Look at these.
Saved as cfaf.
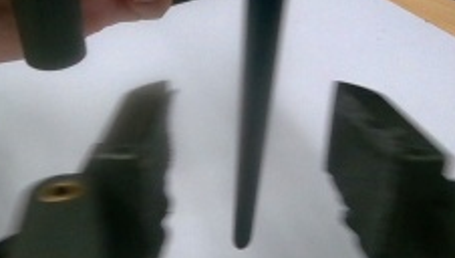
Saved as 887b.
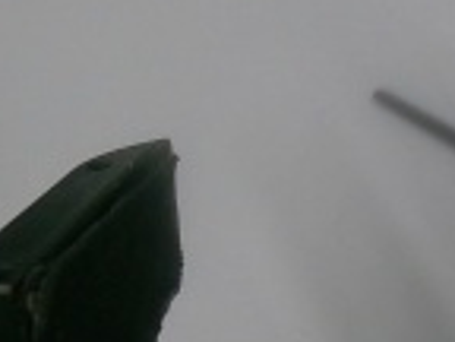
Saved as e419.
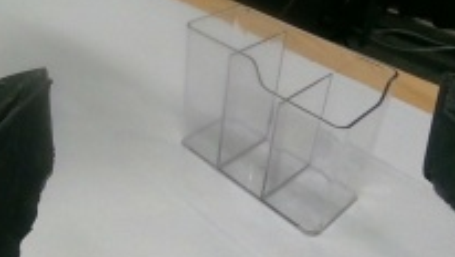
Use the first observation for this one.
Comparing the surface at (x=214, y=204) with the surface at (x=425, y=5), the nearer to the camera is the surface at (x=214, y=204).
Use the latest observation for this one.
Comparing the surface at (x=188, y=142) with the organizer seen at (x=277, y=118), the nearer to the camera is the organizer seen at (x=277, y=118).
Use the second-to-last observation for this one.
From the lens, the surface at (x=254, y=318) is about 24.5 cm away.
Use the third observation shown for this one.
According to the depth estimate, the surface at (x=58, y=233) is 29.7 cm from the camera.
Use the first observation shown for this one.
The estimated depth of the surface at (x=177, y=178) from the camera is 34.8 cm.
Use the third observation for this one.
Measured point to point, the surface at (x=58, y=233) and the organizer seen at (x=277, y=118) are 15.2 cm apart.
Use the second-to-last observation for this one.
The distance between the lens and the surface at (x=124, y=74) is 30.2 cm.
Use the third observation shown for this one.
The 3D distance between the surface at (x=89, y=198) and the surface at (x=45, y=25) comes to 27.8 cm.
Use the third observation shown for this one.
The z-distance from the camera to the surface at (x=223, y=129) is 33.5 cm.
